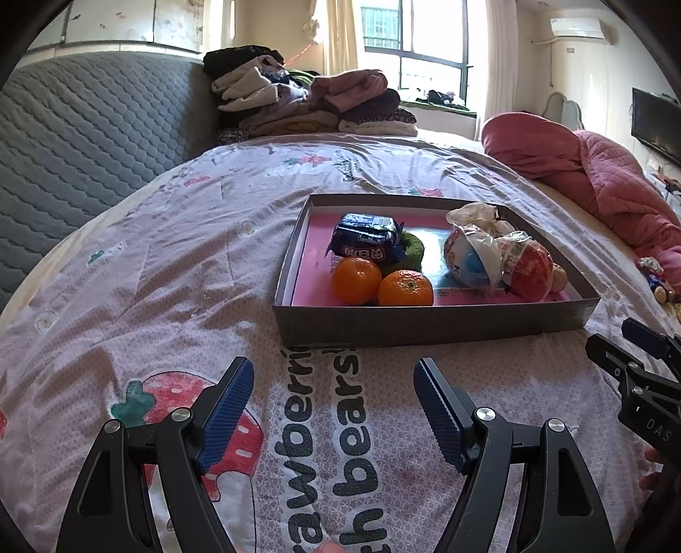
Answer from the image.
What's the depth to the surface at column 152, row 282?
about 9 in
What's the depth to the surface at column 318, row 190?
about 16 in
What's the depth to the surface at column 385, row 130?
about 41 in
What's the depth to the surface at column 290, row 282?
about 8 in
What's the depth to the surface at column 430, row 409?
about 4 in
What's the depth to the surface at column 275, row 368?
about 6 in
